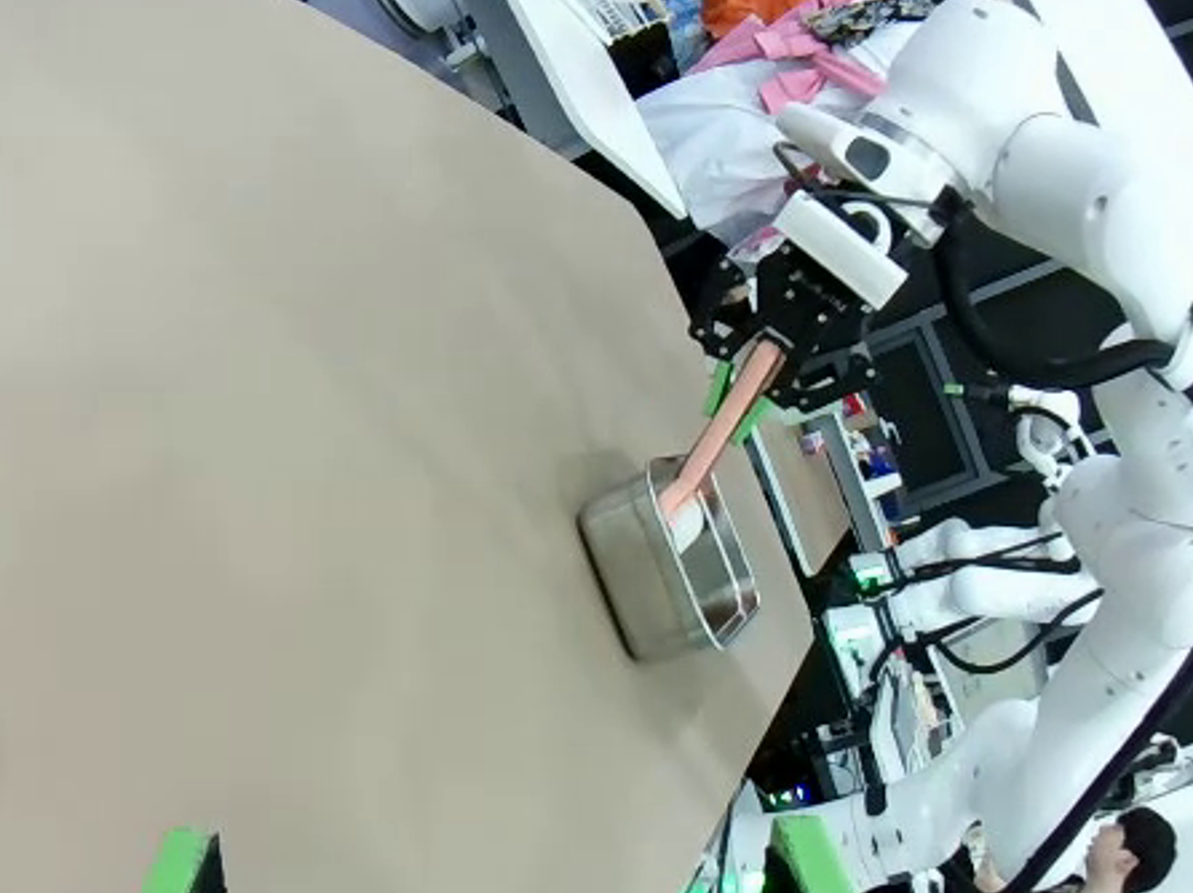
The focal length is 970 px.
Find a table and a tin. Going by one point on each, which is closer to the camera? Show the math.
Table: at (111, 402), depth ≈ 29.7 cm
Tin: at (659, 565), depth ≈ 56.7 cm
Depths: 29.7 < 56.7
Closer to the camera: table
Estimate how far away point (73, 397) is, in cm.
28.4
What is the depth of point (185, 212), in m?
0.365
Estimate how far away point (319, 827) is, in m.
0.314
